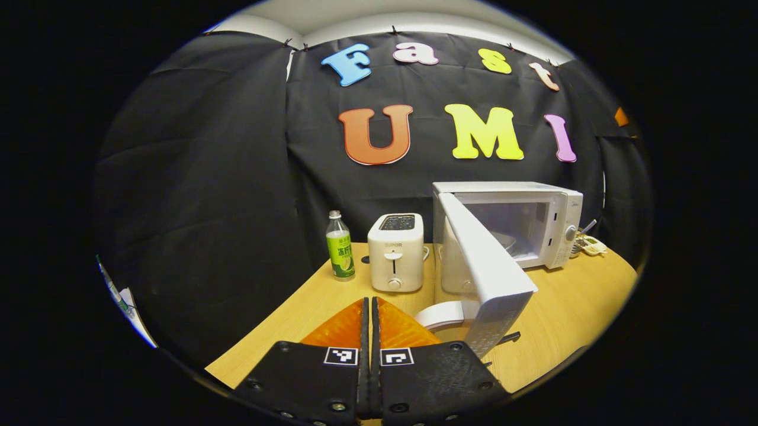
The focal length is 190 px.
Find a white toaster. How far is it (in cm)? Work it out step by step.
Pixel: (395, 234)
Edge pixels: (369, 254), (423, 252)
Apparent size = √((423 − 369)² + (254 − 252)²) = 54 px
Actual size ≈ 10.8 cm
Distance = focal length × actual size / apparent size = 190 × 10.8 / 54 = 38.0 cm
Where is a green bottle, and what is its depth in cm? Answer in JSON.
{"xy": [338, 232], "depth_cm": 41.7}
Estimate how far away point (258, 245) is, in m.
0.59
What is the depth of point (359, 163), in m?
0.70
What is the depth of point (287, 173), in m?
0.68
